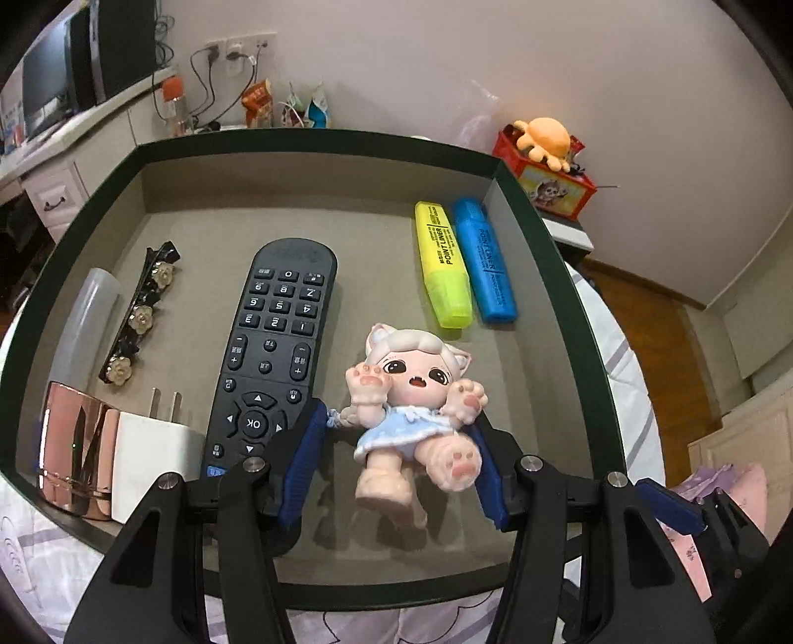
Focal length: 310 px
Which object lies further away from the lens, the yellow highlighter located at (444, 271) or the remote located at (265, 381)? The yellow highlighter sits farther back.
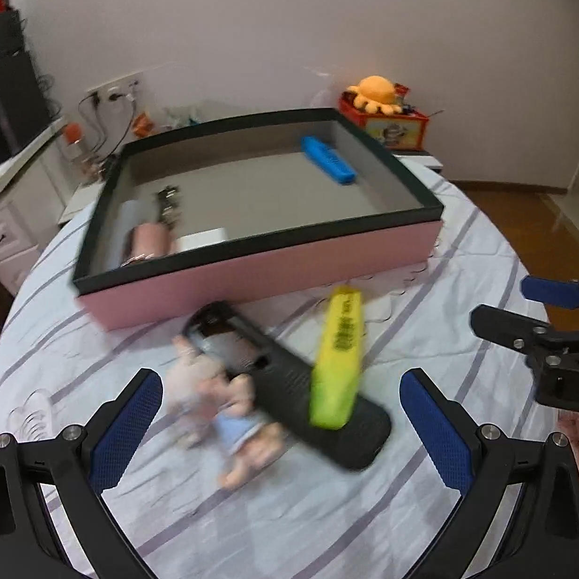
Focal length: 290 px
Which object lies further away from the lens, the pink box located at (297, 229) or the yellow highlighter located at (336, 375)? The pink box sits farther back.
